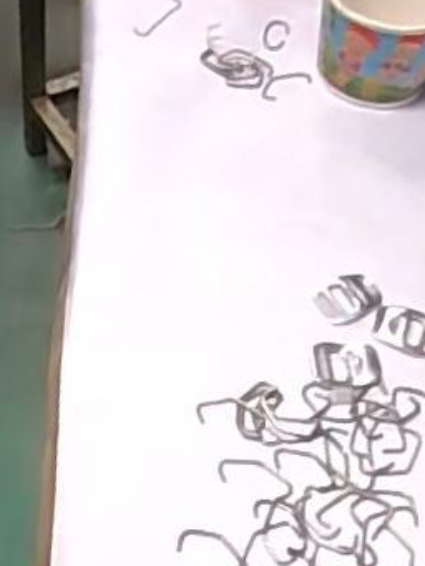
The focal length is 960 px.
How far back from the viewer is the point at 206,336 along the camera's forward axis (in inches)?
21.38

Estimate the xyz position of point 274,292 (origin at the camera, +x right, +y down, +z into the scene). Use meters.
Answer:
(0.037, 0.006, 0.563)

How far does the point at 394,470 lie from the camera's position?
50.4 centimetres

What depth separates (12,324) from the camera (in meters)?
1.469

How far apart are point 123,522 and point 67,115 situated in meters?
1.197

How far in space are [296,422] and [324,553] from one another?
74 mm

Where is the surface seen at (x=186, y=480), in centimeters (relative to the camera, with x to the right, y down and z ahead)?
(-1.3, 10.0, 48.8)

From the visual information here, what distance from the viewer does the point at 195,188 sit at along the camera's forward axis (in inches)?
23.87

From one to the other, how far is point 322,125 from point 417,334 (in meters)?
0.182

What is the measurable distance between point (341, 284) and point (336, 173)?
9.3 cm

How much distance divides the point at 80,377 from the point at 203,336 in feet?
0.236

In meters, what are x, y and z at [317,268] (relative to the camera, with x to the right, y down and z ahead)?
(0.064, -0.009, 0.578)

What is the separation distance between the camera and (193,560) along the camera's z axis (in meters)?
0.464

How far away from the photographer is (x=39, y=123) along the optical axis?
162.0cm

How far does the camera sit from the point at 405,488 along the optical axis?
1.631ft

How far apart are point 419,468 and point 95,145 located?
289 mm

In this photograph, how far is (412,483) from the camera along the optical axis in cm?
50.0

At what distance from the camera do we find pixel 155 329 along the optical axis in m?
0.549
